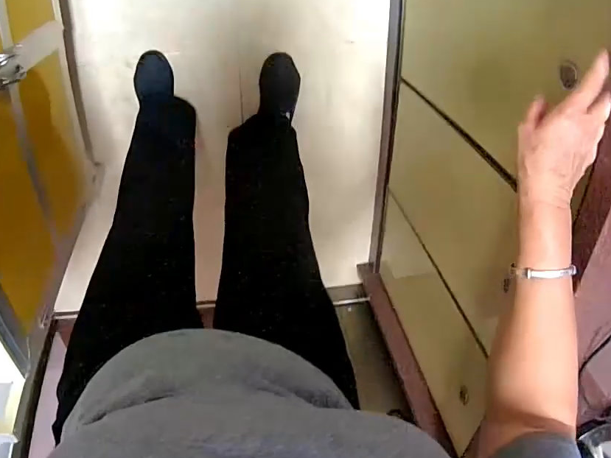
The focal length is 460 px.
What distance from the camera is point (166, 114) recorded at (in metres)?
0.994

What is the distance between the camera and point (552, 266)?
0.358 metres

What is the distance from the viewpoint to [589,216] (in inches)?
15.74

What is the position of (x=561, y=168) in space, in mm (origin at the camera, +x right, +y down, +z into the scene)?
(226, -53, 354)

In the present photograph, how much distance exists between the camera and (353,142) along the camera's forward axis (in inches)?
46.37

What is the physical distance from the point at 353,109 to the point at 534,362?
0.878 meters

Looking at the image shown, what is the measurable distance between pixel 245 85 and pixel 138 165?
0.344 m

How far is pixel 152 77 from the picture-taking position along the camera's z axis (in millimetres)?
990

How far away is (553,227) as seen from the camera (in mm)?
360

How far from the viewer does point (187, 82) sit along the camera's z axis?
101.4cm

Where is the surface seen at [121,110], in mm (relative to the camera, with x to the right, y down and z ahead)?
(-444, -282, 1007)

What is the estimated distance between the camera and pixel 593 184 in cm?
38.8

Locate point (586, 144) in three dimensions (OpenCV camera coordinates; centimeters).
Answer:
(26.0, -7.7, 35.8)

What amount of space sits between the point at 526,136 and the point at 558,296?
14.7cm

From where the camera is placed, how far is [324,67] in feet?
3.431
